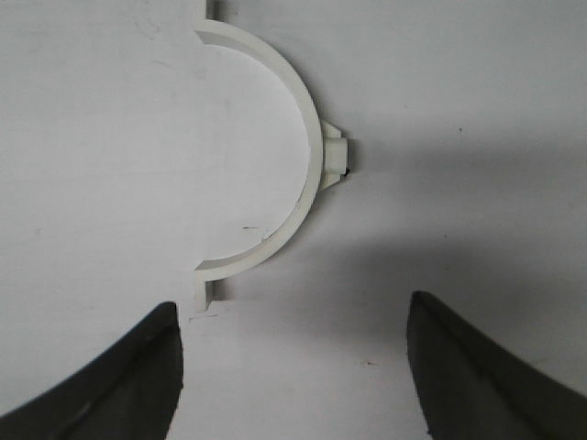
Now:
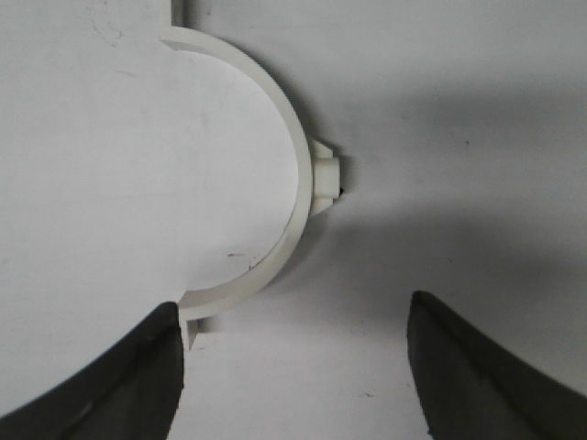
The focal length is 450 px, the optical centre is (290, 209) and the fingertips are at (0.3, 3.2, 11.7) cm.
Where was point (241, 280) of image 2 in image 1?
[254, 251]
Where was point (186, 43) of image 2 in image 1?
[219, 34]
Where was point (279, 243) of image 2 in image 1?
[290, 217]
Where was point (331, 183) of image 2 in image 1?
[339, 161]
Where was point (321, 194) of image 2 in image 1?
[330, 170]
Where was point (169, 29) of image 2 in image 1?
[204, 22]
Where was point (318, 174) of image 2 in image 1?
[328, 152]
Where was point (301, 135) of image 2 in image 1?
[315, 119]
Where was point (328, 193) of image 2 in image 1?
[336, 169]
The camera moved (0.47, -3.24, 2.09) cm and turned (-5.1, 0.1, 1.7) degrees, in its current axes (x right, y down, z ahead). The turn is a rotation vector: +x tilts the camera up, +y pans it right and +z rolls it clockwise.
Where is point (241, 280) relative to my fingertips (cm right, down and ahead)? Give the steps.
Match in image 1: (254, 251)
Lens distortion: small
Corrected for the turn = (254, 251) rotated by (5.1, -0.1, -1.7) degrees = (254, 212)
Shift in y = 212 - 280 = -68 px
Pixels from centre = 212 - 209 = 3 px
Depth = (focal length * move down - pixels from centre * move ahead) / shift = (450 * (-3.24) - 3 * 2.09) / (-68) = (-1458 - 6.27) / (-68) = -1464.27 / (-68) = 21.5 cm
Right of the camera = (x - centre x) * depth / focal length = (241 - 290) * 21.5 / 450 = -2.3 cm
Down from the camera = (y - centre y) * depth / focal length = (280 - 209) * 21.5 / 450 = 3.4 cm
Offset = (right, down, depth) - fingertips = (-2.3, 3.4, 21.5) - (0.3, 3.2, 11.7) = (-2.6, 0.2, 9.8) cm
Between the fingers? no
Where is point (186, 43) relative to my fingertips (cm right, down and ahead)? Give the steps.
Match in image 1: (219, 34)
Lens distortion: small
Corrected for the turn = (219, 34) rotated by (5.1, -0.1, -1.7) degrees = (209, -12)
Shift in y = -12 - 43 = -55 px
Pixels from centre = -12 - 209 = -221 px
Depth = (focal length * move down - pixels from centre * move ahead) / shift = (450 * (-3.24) - (-221) * 2.09) / (-55) = (-1458 - (-461.89)) / (-55) = -996.11 / (-55) = 18.1 cm
Right of the camera = (x - centre x) * depth / focal length = (186 - 290) * 18.1 / 450 = -4.2 cm
Down from the camera = (y - centre y) * depth / focal length = (43 - 209) * 18.1 / 450 = -6.7 cm
Offset = (right, down, depth) - fingertips = (-4.2, -6.7, 18.1) - (0.3, 3.2, 11.7) = (-4.5, -9.9, 6.4) cm
Between the fingers? no
